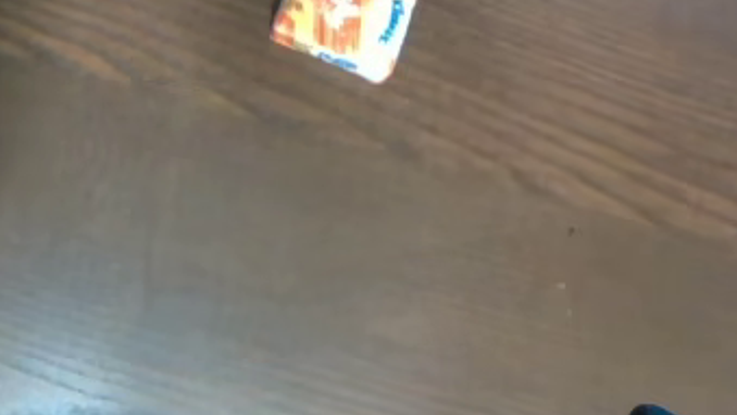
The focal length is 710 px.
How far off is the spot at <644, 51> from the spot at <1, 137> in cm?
41.7
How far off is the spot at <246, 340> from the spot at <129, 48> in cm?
18.9
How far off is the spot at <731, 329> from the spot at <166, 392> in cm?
37.0
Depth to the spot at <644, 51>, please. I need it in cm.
49.8
